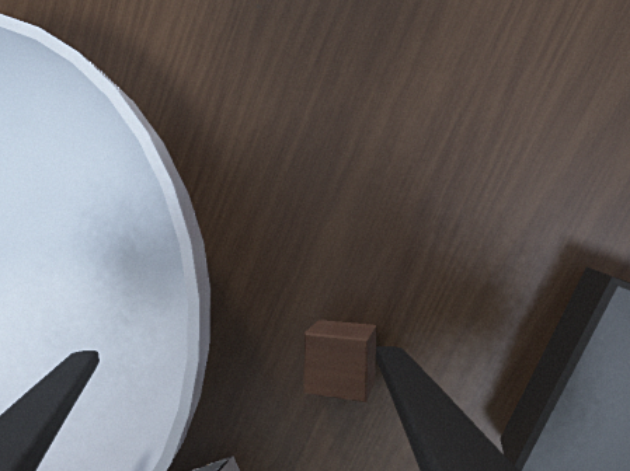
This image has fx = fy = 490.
finger-to-bowl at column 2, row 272 gap (centimeters): 11.3
point column 571, row 25 offset from the fingertips along pointing direction (centimeters): 2.0
offset to the block at column 625, row 417, gripper frame (centimeters; count right and up and forward as positive): (8.5, 0.0, -2.5)
distance, fingertips to the cube at column 340, row 360 (centimeters): 2.8
point column 571, row 25 alignment move from the gripper's centerline (centimeters; use signs: + is right and up): (8.4, 8.1)
